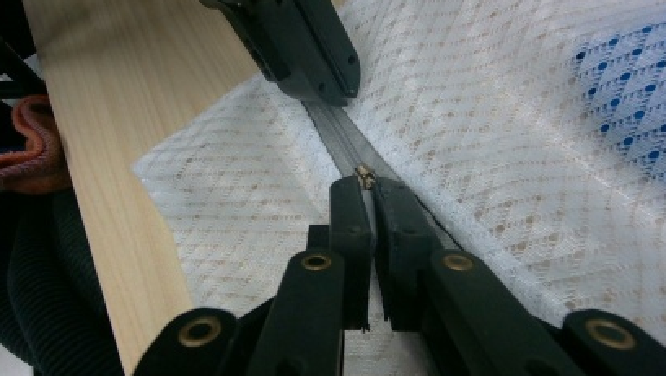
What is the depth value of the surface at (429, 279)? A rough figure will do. Looks like 7 centimetres.
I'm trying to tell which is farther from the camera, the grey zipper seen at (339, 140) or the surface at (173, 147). Looks like the surface at (173, 147).
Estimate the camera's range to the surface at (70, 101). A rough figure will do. The depth is 18 centimetres.
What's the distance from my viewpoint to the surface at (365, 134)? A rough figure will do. Estimated at 12 centimetres.
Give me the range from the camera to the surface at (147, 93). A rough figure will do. Roughly 16 centimetres.
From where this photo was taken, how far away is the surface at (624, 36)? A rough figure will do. The surface at (624, 36) sits about 10 centimetres away.
